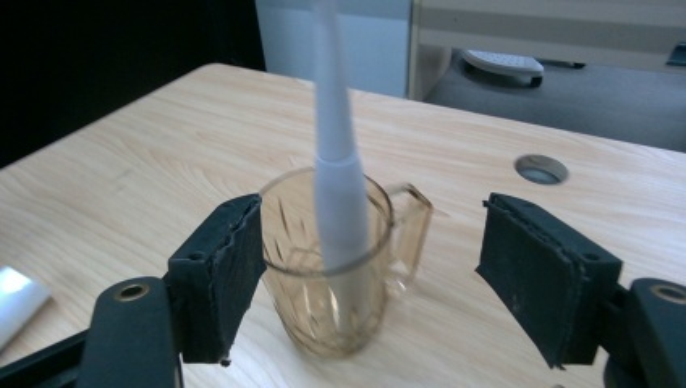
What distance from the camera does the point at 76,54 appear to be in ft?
3.716

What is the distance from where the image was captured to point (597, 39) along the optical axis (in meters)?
1.056

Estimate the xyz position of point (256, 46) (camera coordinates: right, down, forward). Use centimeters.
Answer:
(-39.2, -67.5, 160.2)

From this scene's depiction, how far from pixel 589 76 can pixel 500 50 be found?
74.3cm

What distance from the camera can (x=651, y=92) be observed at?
149.9cm

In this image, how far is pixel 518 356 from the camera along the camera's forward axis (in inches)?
8.61

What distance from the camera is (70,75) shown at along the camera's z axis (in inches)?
44.80

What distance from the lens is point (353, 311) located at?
192mm

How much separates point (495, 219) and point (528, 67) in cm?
174.2

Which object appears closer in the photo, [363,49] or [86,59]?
[86,59]

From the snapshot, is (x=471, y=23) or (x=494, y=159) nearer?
(x=494, y=159)

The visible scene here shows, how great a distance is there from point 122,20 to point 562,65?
1.935m

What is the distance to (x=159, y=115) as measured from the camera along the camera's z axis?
1.609 ft

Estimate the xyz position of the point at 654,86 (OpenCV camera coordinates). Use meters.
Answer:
(1.371, -0.471, 1.535)

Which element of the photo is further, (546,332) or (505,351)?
(505,351)

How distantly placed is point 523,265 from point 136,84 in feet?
5.081

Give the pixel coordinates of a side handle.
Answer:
[413, 231]

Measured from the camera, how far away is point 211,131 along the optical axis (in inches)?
17.64
